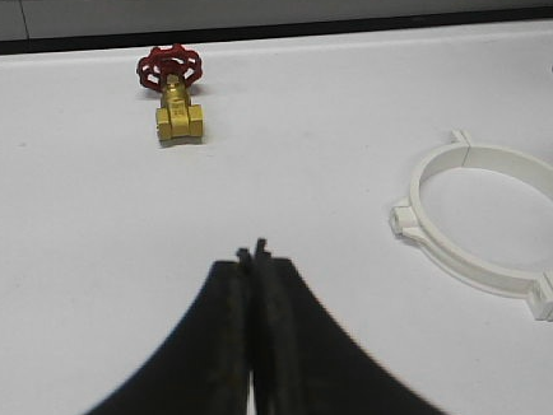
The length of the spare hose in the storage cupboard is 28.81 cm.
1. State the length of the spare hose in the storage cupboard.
28.81 cm
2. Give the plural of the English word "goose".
Geese
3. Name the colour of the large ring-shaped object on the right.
White
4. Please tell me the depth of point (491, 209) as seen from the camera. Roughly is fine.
450 mm
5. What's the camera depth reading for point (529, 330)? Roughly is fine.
386 mm
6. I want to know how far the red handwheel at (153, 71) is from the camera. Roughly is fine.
489 mm
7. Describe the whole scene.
A brass valve with a red handwheel sits near the back left of a white surface, and a white ring-shaped part with small blocks on its rim lies on the right. Dark gripper fingers reach in from the bottom of the view.
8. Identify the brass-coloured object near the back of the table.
It is a valve with a round handle on top.
